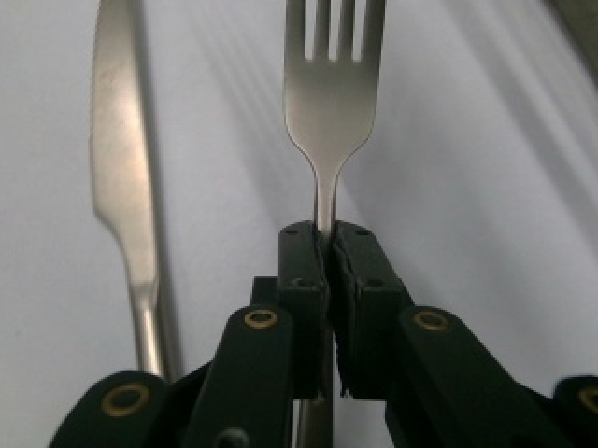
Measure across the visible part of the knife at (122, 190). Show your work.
Real size ≈ 1.9 cm
Edge pixels: (95, 192), (150, 188)
Size in the image = √((150 - 95)² + (192 - 188)²) = 55 px
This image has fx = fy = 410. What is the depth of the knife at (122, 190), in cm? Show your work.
Depth = focal length × real size / size in the image = 410 × 1.9 / 55 = 14.2 cm
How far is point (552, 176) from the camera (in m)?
0.135
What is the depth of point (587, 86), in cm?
13.9
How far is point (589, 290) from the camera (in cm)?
13.0
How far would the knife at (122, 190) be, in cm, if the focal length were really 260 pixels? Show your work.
Depth = focal length × real size / size in the image = 260 × 1.9 / 55 = 9.0 cm
